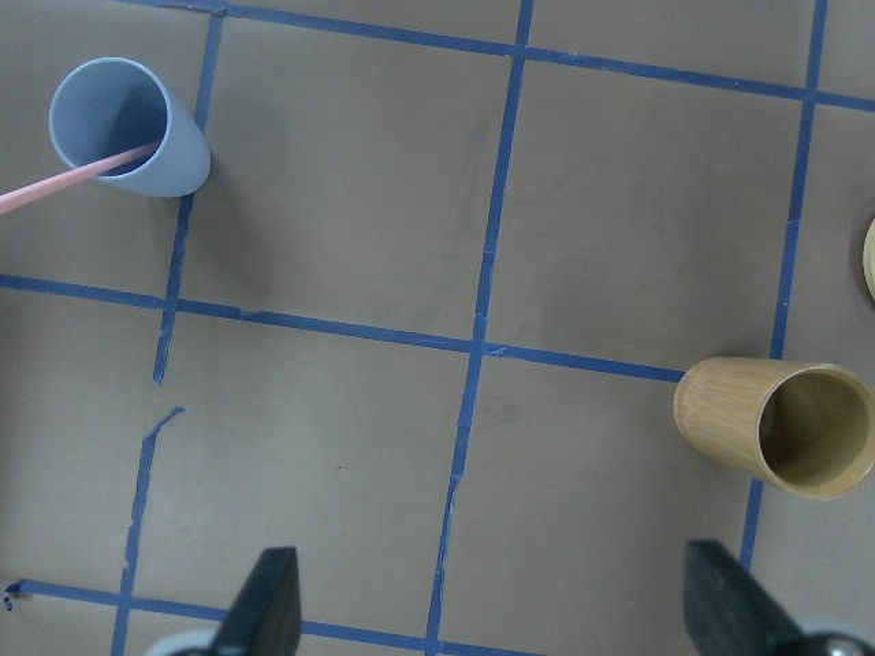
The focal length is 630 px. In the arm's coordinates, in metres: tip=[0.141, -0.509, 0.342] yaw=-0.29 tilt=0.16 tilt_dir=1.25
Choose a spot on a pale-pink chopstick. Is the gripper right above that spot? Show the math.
Pale-pink chopstick: at (62, 181)
Where the gripper would land: (456, 429)
Offset right in the picture ≈ -0.232 m
Offset up in the picture ≈ 0.162 m
Picture right, in the arm's axes = (cos(yaw), sin(yaw)) = (cos(-0.29), sin(-0.29)) = (0.958, -0.286)
Picture up, in the arm's axes = (-sin(yaw), cos(yaw)) = (0.286, 0.958)
Move = offset right × picture right + offset up × picture up = -0.232 × (0.958, -0.286) + 0.162 × (0.286, 0.958) = (-0.176, 0.222) m
Goal = tip + move = (0.141, -0.509) + (-0.176, 0.222) = (-0.035, -0.287) m
Length of the move = √((-0.176)² + 0.222²) = 0.283 m
Lined up (within 0.02 m)? 0.283 ≥ 0.02, so no
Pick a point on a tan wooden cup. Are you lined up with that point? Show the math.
Tan wooden cup: at (790, 422)
Where the gripper would land: (456, 429)
Offset right in the picture ≈ 0.246 m
Offset up in the picture ≈ 0.005 m
Picture right, in the arm's axes = (cos(yaw), sin(yaw)) = (cos(-0.29), sin(-0.29)) = (0.958, -0.286)
Picture up, in the arm's axes = (-sin(yaw), cos(yaw)) = (0.286, 0.958)
Move = offset right × picture right + offset up × picture up = 0.246 × (0.958, -0.286) + 0.005 × (0.286, 0.958) = (0.237, -0.066) m
Goal = tip + move = (0.141, -0.509) + (0.237, -0.066) = (0.378, -0.575) m
Length of the move = √(0.237² + (-0.066)²) = 0.246 m
Lined up (within 0.02 m)? 0.246 ≥ 0.02, so no
